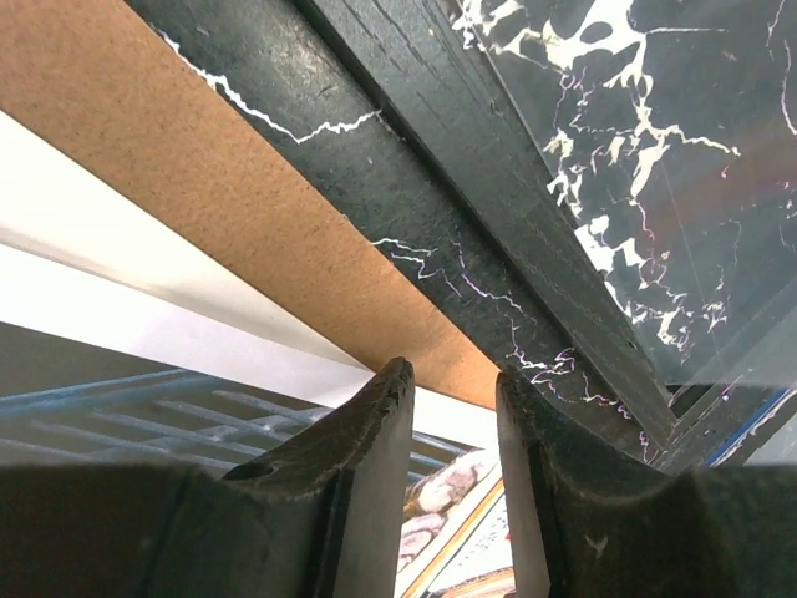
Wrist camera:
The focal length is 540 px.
Relative to the gripper, how far over to the left or right is the brown backing board near (65, 61) in millimeters? Roughly is fine. Format: JSON Use signs: + is right. Answer: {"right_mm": -61}
How far away does the brown backing board near (65, 61) sit from the point where this was shot in millimeters? Roughly is fine. Format: JSON Answer: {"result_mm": 86}
